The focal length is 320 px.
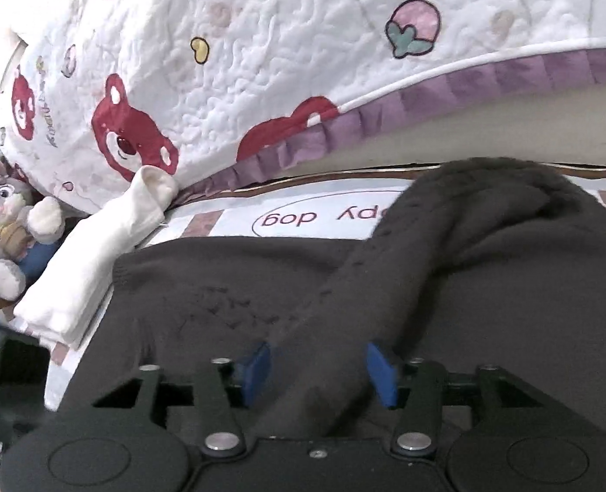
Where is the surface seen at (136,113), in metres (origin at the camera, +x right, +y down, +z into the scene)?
(-0.302, -0.244, 0.498)

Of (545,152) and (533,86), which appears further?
(545,152)

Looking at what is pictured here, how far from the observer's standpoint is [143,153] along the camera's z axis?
1.878ft

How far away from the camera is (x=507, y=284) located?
0.233 metres

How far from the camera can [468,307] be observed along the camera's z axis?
0.235 m

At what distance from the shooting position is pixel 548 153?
327 mm

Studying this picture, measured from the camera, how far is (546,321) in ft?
0.644

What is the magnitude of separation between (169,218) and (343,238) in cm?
37.4

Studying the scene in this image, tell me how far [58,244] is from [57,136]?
32.8 centimetres

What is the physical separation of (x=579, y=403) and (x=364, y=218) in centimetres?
30.3

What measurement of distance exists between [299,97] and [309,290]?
0.259 meters

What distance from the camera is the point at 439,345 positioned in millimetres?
223

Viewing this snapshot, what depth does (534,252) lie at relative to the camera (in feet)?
0.784

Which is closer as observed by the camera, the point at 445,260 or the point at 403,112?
the point at 445,260

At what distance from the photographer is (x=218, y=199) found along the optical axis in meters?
0.559

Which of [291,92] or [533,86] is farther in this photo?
[291,92]

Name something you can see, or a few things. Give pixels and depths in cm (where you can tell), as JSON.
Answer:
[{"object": "plush rabbit", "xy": [10, 225]}, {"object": "sheet", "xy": [320, 199], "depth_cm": 44.7}, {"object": "quilt", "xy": [276, 59], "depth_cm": 36.8}, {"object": "folded white cloth", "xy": [88, 273], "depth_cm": 44.9}]

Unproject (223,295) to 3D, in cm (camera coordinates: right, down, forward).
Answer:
(-8.5, 5.2, 33.7)
